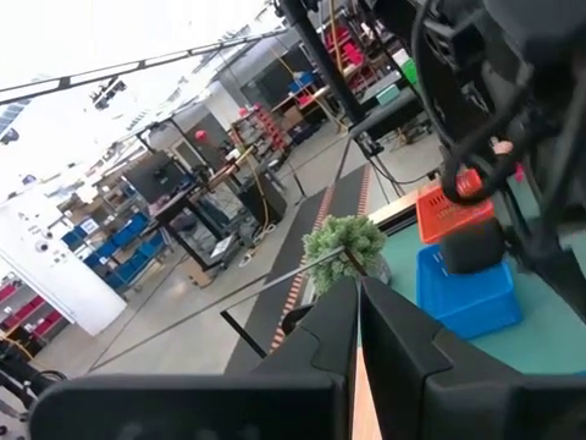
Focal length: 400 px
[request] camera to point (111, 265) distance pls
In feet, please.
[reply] around 16.2 feet
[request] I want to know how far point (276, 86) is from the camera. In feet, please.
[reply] around 15.6 feet
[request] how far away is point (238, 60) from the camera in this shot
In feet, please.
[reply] around 15.2 feet
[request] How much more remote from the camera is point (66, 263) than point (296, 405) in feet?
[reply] around 14.8 feet
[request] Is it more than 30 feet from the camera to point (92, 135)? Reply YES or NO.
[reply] NO
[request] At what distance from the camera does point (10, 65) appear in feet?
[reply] around 10.9 feet
